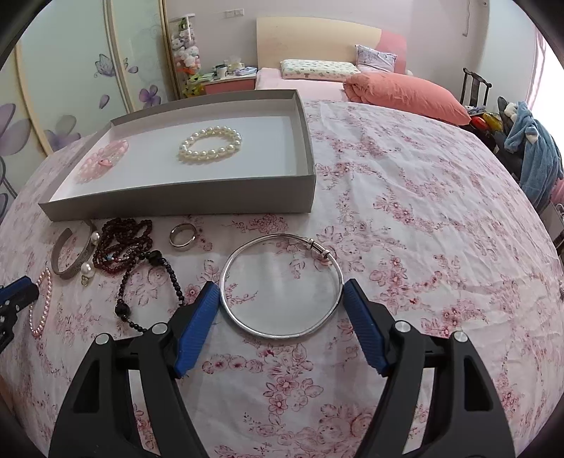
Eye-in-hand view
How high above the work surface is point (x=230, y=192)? around 0.9 inches
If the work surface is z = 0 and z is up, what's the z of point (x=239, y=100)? around 0.7 inches
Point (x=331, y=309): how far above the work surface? around 0.0 inches
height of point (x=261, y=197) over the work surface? around 0.7 inches
